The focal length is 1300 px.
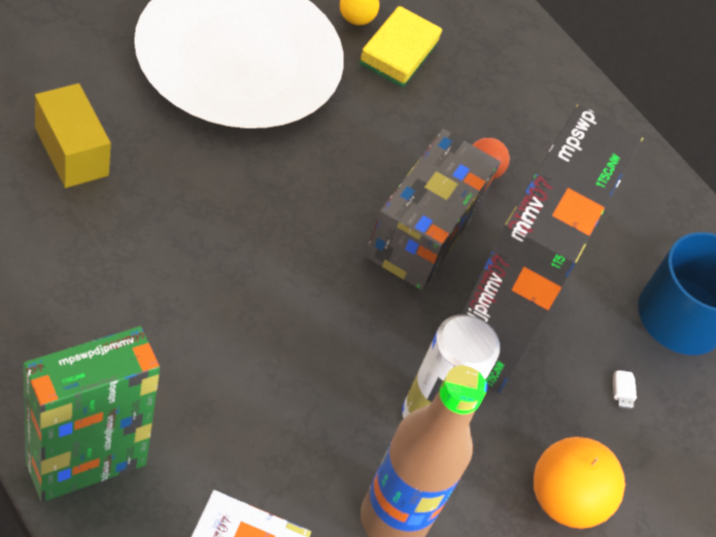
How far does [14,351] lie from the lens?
1.118 m

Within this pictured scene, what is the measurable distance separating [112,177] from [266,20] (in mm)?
272

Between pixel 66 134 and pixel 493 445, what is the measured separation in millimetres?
484

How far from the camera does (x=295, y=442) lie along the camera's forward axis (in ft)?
3.680

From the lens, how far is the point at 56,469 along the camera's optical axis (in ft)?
3.310

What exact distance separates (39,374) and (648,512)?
551 mm

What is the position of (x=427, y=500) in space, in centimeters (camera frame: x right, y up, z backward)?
(5.3, -17.9, -100.4)

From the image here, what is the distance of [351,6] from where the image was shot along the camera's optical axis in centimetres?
139.2

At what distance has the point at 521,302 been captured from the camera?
42.64 inches

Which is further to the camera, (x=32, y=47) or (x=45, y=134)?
(x=32, y=47)

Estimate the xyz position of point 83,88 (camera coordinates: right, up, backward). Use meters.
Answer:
(-0.275, 0.181, -1.298)

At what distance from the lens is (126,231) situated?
3.972ft

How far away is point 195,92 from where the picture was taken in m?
1.312

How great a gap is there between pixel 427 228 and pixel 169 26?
378 millimetres

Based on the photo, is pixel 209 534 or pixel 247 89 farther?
pixel 247 89

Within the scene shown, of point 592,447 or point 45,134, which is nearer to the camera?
point 592,447

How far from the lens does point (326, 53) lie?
4.499 feet
